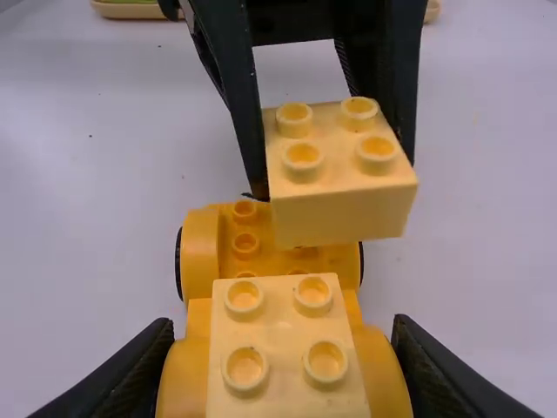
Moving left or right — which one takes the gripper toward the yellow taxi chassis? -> left
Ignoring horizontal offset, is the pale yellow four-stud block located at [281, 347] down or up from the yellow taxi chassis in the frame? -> down
